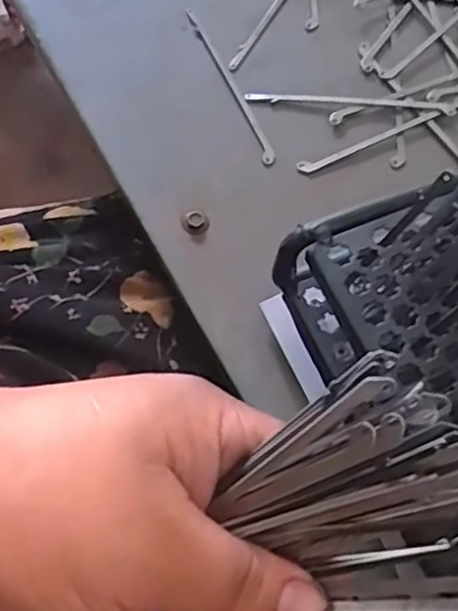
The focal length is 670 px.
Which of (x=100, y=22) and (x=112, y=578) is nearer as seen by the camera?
(x=112, y=578)

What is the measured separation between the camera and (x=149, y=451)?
0.567ft

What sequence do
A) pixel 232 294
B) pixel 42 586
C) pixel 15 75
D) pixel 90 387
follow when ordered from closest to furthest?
1. pixel 42 586
2. pixel 90 387
3. pixel 232 294
4. pixel 15 75

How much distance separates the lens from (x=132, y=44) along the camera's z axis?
0.375 metres

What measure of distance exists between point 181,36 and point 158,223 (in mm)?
121

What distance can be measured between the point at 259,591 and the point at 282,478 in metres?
0.030

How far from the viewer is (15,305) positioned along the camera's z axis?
31.2 cm

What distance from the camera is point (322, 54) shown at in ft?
1.243

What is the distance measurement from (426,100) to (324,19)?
3.11 inches

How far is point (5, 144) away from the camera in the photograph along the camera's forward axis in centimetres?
93.3

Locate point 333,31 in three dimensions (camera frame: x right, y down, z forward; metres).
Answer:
(0.060, -0.159, 0.385)

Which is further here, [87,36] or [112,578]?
[87,36]

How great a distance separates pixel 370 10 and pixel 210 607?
33.8 centimetres

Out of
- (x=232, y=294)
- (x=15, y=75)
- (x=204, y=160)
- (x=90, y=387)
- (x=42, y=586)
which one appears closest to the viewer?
(x=42, y=586)

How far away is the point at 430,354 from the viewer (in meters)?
0.228

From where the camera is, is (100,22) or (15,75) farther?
(15,75)

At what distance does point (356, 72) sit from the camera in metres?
0.376

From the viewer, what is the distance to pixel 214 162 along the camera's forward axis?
0.353 meters

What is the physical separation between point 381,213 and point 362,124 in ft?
0.433

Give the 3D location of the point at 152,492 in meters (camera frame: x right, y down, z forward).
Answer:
(-0.019, 0.047, 0.170)

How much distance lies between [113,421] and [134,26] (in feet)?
0.916

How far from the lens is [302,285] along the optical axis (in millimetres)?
274

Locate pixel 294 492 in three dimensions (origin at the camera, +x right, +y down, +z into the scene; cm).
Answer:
(1.7, 5.0, 18.6)
